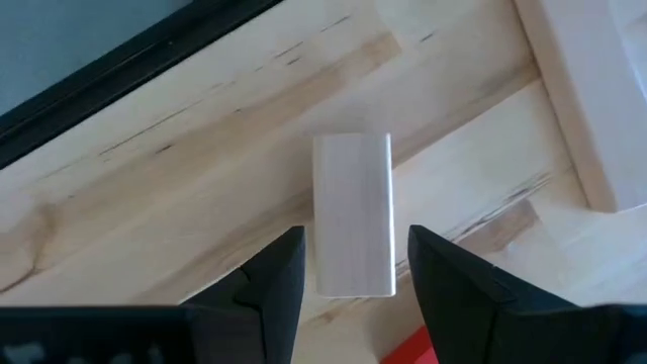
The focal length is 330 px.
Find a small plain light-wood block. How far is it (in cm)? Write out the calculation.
Position in the image: (351, 156)
Edges: (351, 133), (356, 296)
Apparent size = √((356 − 351)² + (296 − 133)²) = 163 px
True size ≈ 6.0 cm
Distance from the camera = focal length × true size ÷ apparent size = 330 × 6.0 ÷ 163 = 12.1 cm
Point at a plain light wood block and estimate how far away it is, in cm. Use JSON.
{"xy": [571, 26], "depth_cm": 14.0}
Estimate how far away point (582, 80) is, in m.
0.139
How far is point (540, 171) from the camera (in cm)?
15.1
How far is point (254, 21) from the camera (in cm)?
15.2
